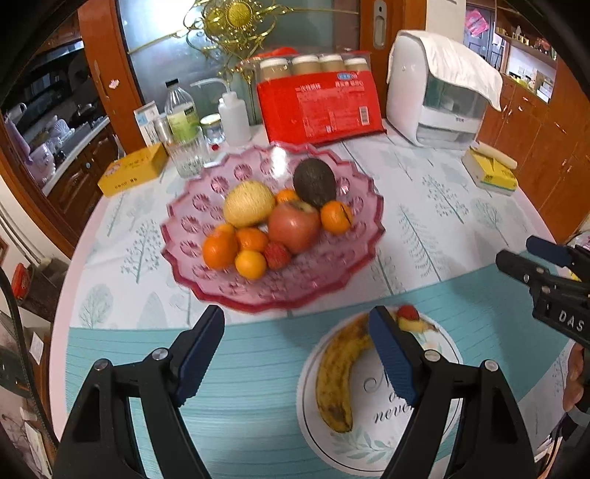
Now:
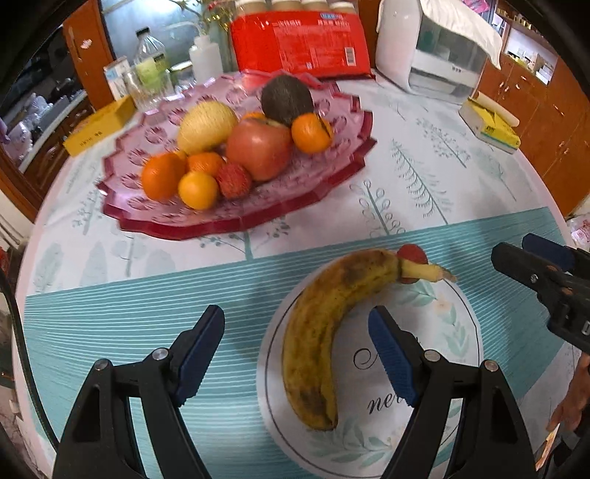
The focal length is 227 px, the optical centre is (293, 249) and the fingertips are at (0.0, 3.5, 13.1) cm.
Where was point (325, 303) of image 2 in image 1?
[345, 349]
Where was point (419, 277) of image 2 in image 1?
[411, 331]
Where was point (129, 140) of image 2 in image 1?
[179, 207]
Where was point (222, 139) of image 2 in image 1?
[264, 217]
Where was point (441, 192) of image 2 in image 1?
[438, 252]
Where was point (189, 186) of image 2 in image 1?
[244, 262]
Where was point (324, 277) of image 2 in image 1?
[344, 333]
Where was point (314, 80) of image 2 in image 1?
[335, 154]
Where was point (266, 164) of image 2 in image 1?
[301, 243]
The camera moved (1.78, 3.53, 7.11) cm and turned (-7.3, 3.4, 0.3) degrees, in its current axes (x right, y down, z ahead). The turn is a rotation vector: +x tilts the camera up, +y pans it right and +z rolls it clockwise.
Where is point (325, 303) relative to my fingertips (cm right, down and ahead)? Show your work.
In image 1: (345, 349)
Lens distortion: too large to triangulate
Estimated depth ≈ 13.9 cm
Right of the camera = (x - centre x) × depth / focal length = (325 - 293) × 13.9 / 227 = 2.0 cm
Down from the camera = (y - centre y) × depth / focal length = (303 - 249) × 13.9 / 227 = 3.3 cm
Offset = (right, down, depth) - fingertips = (2.0, 3.3, 13.9) - (0.0, 3.5, 13.1) = (2.0, -0.2, 0.8) cm
Is that point where the fingertips would close? maybe
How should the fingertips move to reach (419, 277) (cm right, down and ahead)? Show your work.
In image 1: (411, 331)
Lens distortion: too large to triangulate
Estimated depth ≈ 14.3 cm
Right of the camera ≈ 8.9 cm
Down from the camera ≈ 1.9 cm
Offset = (right, down, depth) - fingertips = (8.9, 1.9, 14.3) - (0.0, 3.5, 13.1) = (8.9, -1.6, 1.2) cm
Is that point where the fingertips would close? no
